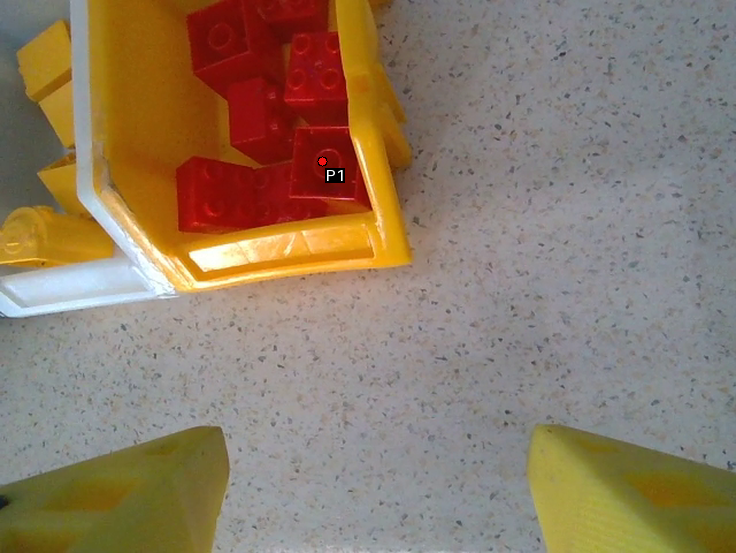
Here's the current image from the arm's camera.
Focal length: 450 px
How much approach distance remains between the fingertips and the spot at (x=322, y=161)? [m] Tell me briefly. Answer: Something like 0.130 meters.
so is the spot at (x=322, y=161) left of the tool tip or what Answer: yes
